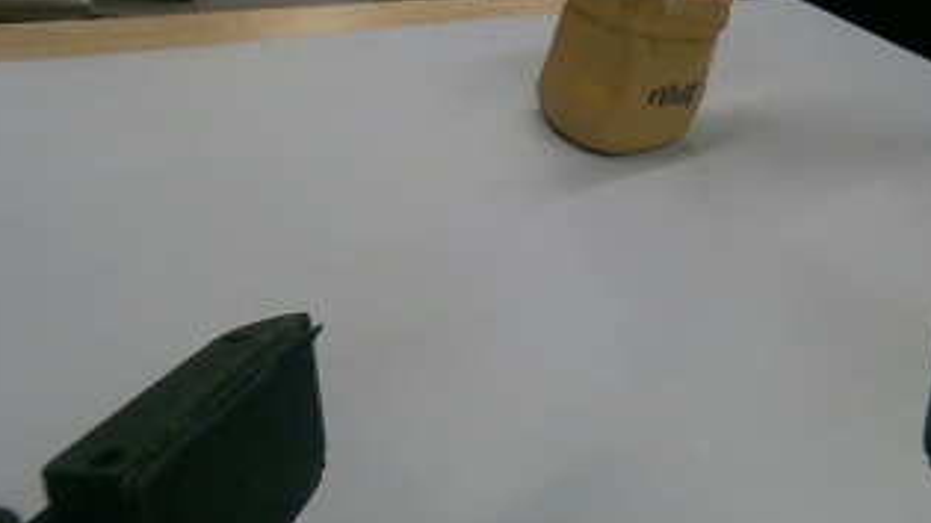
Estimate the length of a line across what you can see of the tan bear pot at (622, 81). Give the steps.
Real span ≈ 7.5 cm
Edges: (556, 34), (705, 84)
Span in the image = √((705 − 556)² + (84 − 34)²) = 157 px
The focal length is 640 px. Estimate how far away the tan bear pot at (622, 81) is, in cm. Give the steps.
Distance from the camera = focal length × real span / span in the image = 640 × 7.5 / 157 = 30.6 cm
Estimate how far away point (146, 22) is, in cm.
36.0
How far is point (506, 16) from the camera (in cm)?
48.9
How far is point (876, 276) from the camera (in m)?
0.281
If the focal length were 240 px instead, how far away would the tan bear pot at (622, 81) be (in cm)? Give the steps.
Distance from the camera = focal length × real span / span in the image = 240 × 7.5 / 157 = 11.5 cm
